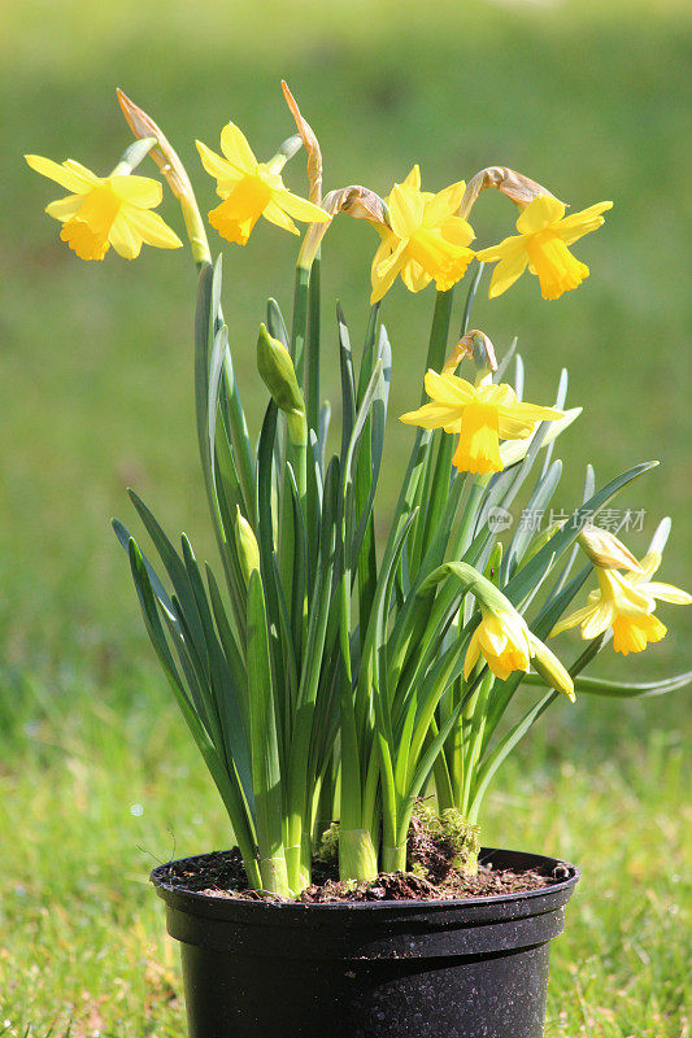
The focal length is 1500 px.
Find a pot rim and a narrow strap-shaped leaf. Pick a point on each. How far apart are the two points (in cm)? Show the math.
Pot rim: pixel (379, 906), depth ≈ 47.6 cm
Narrow strap-shaped leaf: pixel (192, 720), depth ≈ 53.6 cm
Difference in the image plane ≈ 8.3 cm
Depth difference = 53.6 - 47.6 = 6.0 cm
Distance = √(difference in the image plane² + depth difference²) = √(8.3² + 6.0²) = 10.2 cm
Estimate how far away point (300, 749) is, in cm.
52.3
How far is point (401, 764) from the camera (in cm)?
52.6
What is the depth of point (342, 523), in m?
0.520
